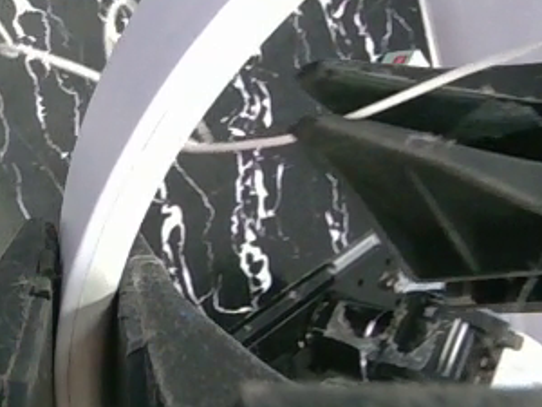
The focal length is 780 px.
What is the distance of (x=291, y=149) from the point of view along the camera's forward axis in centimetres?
63.6

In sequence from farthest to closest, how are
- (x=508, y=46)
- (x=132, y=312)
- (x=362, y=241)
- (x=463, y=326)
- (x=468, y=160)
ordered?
(x=508, y=46), (x=362, y=241), (x=463, y=326), (x=468, y=160), (x=132, y=312)

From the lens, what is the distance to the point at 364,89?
0.264m

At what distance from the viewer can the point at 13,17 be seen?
17.71 inches

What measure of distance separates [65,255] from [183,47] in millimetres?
36

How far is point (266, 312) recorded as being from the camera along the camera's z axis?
2.062ft

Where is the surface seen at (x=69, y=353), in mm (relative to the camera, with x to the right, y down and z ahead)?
(-28, 21, 107)

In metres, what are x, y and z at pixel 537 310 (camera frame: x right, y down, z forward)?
(0.082, 0.033, 0.276)

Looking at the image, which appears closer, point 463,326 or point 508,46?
point 463,326

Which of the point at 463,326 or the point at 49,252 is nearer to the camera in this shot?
the point at 49,252

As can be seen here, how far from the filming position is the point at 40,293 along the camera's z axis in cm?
10.0

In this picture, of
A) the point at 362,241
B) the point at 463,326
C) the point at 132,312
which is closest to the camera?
the point at 132,312

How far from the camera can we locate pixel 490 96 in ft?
0.848

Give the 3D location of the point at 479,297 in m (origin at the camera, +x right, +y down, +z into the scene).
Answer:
(0.066, 0.030, 0.282)

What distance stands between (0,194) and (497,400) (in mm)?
450

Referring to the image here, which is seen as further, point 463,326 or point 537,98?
point 463,326

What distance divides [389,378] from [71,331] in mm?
504

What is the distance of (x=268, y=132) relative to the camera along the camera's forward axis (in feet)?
2.024

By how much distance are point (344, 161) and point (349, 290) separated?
0.426 metres

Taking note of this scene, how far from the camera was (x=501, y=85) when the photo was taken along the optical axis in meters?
0.261

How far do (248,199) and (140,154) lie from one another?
1.674ft

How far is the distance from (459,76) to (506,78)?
0.014 meters

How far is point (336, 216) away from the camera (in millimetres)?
682
